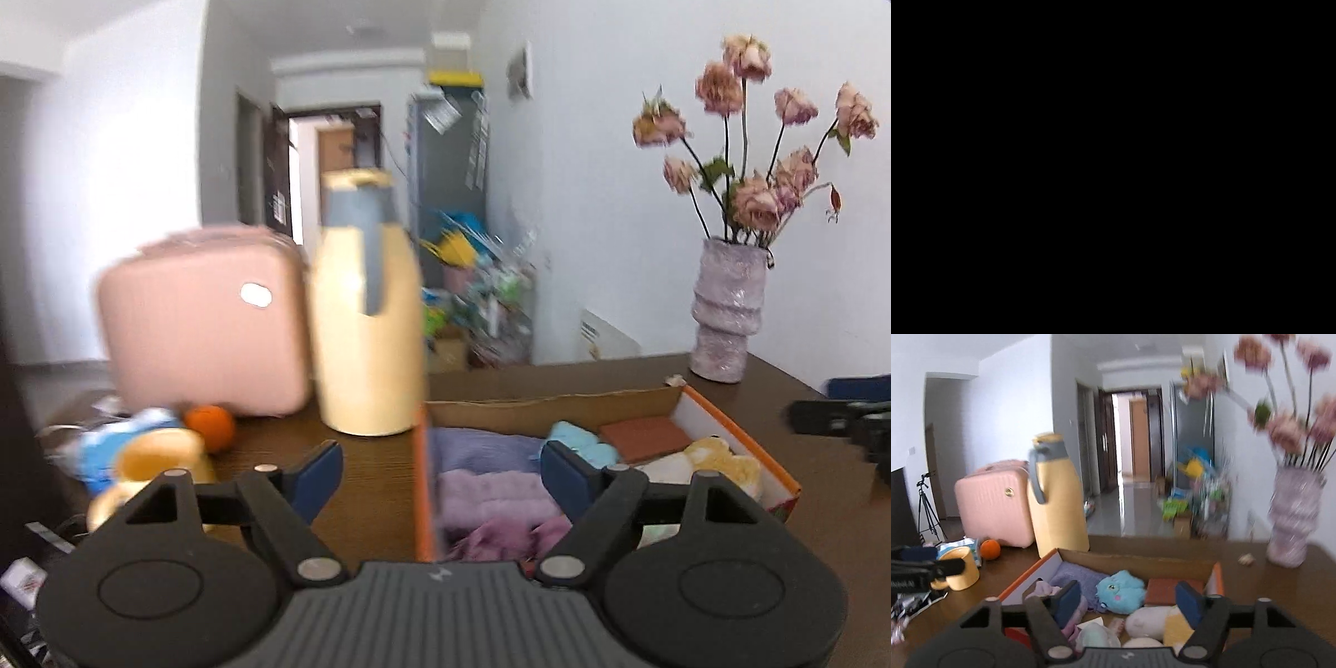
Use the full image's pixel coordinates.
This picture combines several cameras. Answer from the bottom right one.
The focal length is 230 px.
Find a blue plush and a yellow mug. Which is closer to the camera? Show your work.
Blue plush: at (1120, 592), depth ≈ 38.1 cm
Yellow mug: at (971, 575), depth ≈ 45.9 cm
Comparison: 38.1 < 45.9
Closer to the camera: blue plush
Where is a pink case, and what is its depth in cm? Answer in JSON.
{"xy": [995, 506], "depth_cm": 58.2}
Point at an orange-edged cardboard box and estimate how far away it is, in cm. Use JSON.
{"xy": [1029, 572], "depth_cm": 39.0}
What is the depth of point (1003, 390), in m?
2.418
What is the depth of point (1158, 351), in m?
3.119
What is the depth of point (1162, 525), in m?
2.817
